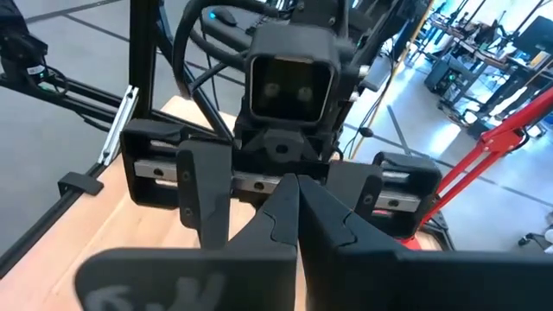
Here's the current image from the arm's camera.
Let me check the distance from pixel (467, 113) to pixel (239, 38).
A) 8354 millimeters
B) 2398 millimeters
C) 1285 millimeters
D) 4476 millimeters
D)
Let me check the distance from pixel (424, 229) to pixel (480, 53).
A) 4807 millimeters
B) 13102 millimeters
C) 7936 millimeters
A)
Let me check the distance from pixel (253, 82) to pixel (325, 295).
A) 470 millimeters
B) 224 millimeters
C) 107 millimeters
C)
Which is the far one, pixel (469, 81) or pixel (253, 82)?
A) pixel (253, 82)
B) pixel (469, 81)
B)
